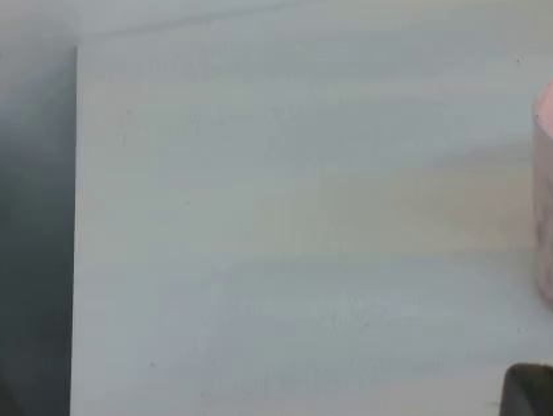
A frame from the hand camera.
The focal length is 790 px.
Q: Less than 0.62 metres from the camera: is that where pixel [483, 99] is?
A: Yes.
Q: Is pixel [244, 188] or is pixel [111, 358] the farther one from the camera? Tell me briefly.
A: I'd go with pixel [244, 188].
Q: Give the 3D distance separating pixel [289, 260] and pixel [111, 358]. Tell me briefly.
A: The distance is about 0.088 metres.
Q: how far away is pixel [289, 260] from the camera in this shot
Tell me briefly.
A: Close to 0.351 metres.
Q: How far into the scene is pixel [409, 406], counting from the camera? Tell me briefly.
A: 0.289 metres or so.
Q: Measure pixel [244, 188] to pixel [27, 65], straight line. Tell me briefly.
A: 0.221 metres
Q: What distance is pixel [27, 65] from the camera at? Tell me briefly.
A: The camera is 0.530 metres from pixel [27, 65].
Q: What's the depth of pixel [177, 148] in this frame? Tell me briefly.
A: It's roughly 0.426 metres from the lens.
